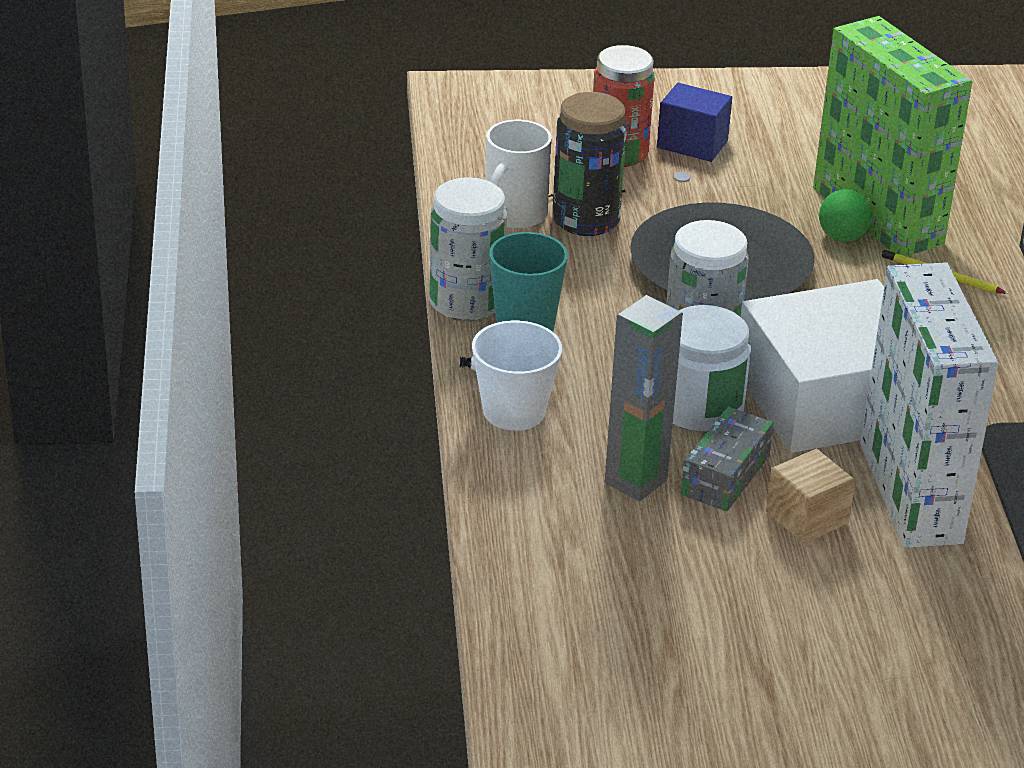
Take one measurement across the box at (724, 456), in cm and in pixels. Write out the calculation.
Physical size ≈ 6.1 cm
Edge pixels: (701, 439), (752, 477)
Size in pixels = √((752 − 701)² + (477 − 439)²) = 64 px
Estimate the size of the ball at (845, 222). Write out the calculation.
Physical size ≈ 5.6 cm
Edge pixels: (845, 189), (845, 241)
Size in pixels = 241 − 189 = 52 px
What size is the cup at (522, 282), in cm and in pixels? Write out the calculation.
Physical size ≈ 9.4 cm
Edge pixels: (517, 320), (531, 232)
Size in pixels = √((531 − 517)² + (320 − 232)²) = 89 px
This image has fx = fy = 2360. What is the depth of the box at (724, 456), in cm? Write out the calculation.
Depth = focal length × physical size / size in pixels = 2360 × 6.1 / 64 = 224.9 cm
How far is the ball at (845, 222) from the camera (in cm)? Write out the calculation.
Depth = focal length × physical size / size in pixels = 2360 × 5.6 / 52 = 254.2 cm
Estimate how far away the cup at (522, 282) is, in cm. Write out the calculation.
Depth = focal length × physical size / size in pixels = 2360 × 9.4 / 89 = 249.3 cm
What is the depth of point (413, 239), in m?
4.088
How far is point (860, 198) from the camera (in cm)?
253.4
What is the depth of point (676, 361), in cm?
213.5
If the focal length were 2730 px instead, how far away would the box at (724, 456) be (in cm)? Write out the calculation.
Depth = focal length × physical size / size in pixels = 2730 × 6.1 / 64 = 260.2 cm
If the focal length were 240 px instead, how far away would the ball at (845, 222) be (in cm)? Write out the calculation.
Depth = focal length × physical size / size in pixels = 240 × 5.6 / 52 = 25.8 cm
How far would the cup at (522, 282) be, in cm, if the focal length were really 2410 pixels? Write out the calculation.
Depth = focal length × physical size / size in pixels = 2410 × 9.4 / 89 = 254.5 cm
